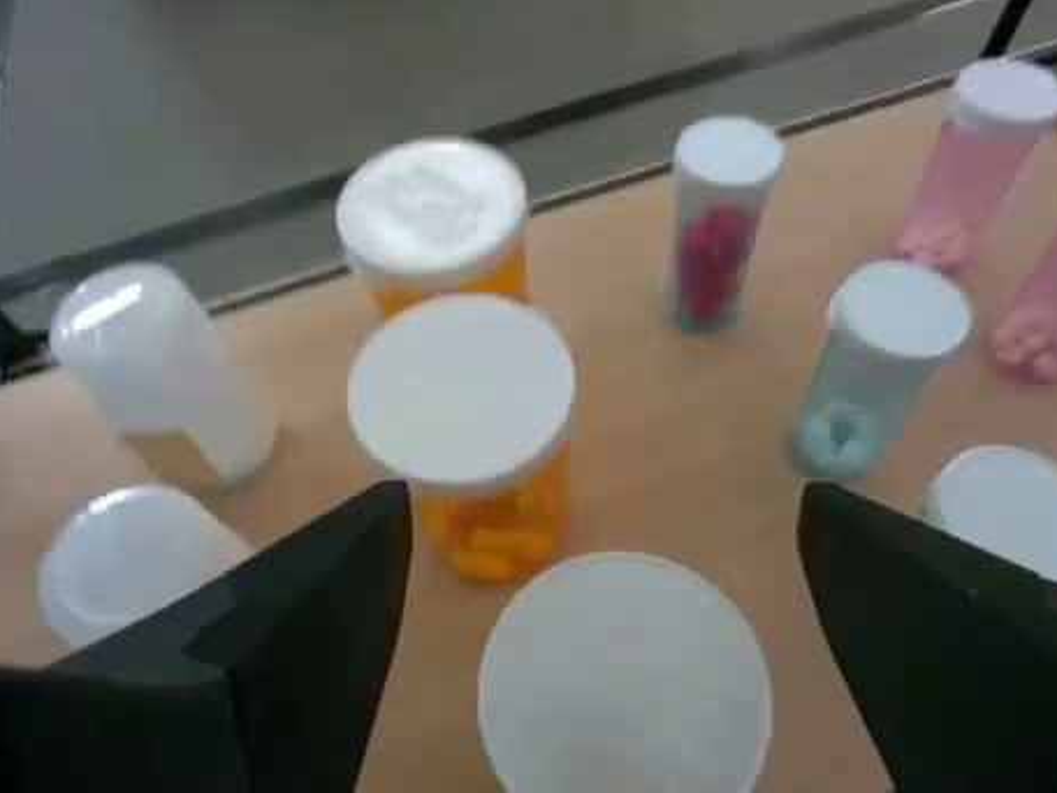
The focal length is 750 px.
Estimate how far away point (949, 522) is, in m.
0.130
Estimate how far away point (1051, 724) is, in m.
0.061
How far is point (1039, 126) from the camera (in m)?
0.187
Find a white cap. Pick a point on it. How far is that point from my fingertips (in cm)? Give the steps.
Where the fingertips would meet: at (609, 514), depth ≈ 11.0 cm
White cap: at (464, 367), depth ≈ 14.9 cm
Ahead = object depth - fingertip depth = 14.9 - 11.0 = 3.9 cm
Right of the fingertips ≈ -2.5 cm
Down from the fingertips ≈ -2.2 cm
Distance = √(ahead² + right² + down²) = √(3.9² + (-2.5)² + (-2.2)²) = 5.1 cm
